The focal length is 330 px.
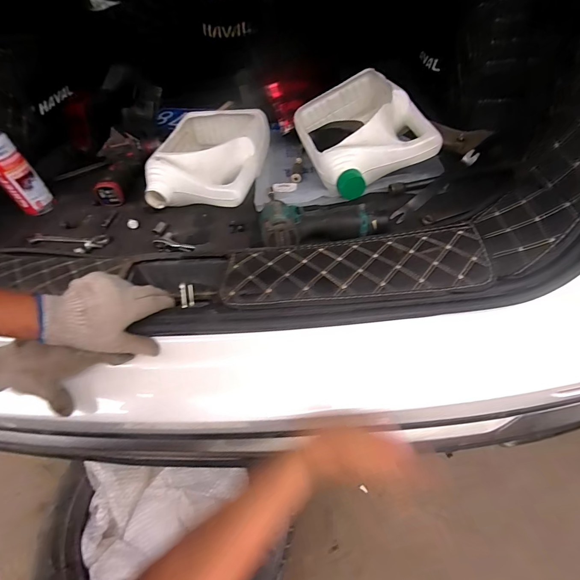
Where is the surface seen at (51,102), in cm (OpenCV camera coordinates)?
(-64.6, -50.7, 88.4)

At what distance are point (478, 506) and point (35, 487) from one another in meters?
1.34

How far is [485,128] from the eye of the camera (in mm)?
683

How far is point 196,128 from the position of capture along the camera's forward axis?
0.79m

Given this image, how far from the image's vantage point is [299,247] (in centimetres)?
49.6

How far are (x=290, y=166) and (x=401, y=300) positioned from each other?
1.493 ft

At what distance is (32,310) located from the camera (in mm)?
374

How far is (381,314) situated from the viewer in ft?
1.37

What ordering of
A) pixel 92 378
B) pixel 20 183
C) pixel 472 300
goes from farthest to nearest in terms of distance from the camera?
pixel 20 183 → pixel 92 378 → pixel 472 300

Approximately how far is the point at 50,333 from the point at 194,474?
22.30 inches

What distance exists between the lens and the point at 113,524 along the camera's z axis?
0.78m

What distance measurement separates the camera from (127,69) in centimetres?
80.3

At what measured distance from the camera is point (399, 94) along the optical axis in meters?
0.61

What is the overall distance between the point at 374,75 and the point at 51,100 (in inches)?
33.31

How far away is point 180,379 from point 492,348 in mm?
420

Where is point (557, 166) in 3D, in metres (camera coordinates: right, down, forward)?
(0.347, -0.160, 0.423)

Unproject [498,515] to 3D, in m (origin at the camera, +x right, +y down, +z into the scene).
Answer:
(0.560, 0.604, 0.877)

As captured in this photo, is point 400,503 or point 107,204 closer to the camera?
point 107,204

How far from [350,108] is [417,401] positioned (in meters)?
0.65

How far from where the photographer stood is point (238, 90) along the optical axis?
850mm

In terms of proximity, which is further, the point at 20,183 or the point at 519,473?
the point at 519,473

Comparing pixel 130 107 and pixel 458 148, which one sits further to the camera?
pixel 130 107

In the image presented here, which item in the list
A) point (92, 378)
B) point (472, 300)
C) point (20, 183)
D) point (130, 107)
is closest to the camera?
point (472, 300)
